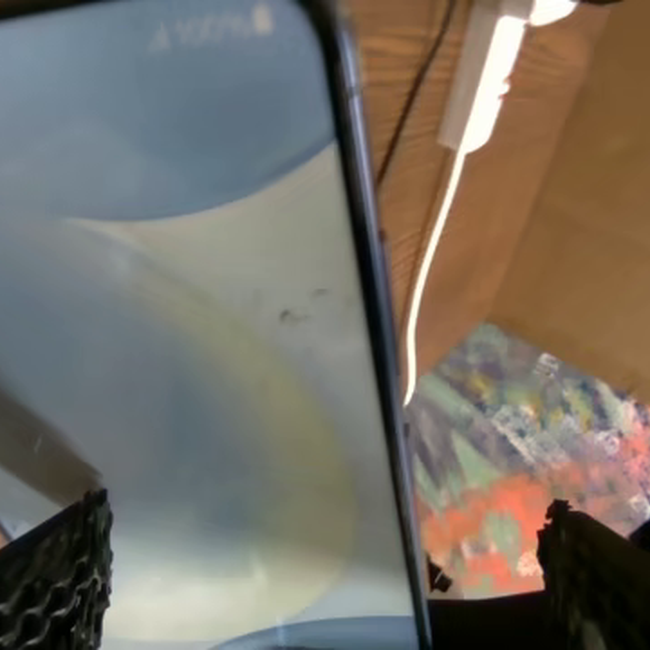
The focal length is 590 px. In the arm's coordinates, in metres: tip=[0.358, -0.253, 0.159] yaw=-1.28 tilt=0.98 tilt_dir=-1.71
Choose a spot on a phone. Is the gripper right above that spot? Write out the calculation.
Phone: at (183, 277)
Going straight down, the gripper lands at: (329, 533)
Error right in the image ≈ -0.001 m
Error up in the image ≈ 0.044 m
Image right, in the arm's axes = (cos(yaw), sin(yaw)) = (cos(-1.28), sin(-1.28)) = (0.287, -0.958)
Image up, in the arm's axes = (-sin(yaw), cos(yaw)) = (0.958, 0.287)
Move = error right · image right + error up · image up = -0.001 · (0.287, -0.958) + 0.044 · (0.958, 0.287) = (0.042, 0.014) m
Goal = tip + move = (0.358, -0.253) + (0.042, 0.014) = (0.400, -0.239) m
Length of the move = √(0.042² + 0.014²) = 0.044 m
Lined up (within 0.02 m)? 0.044 ≥ 0.02, so no
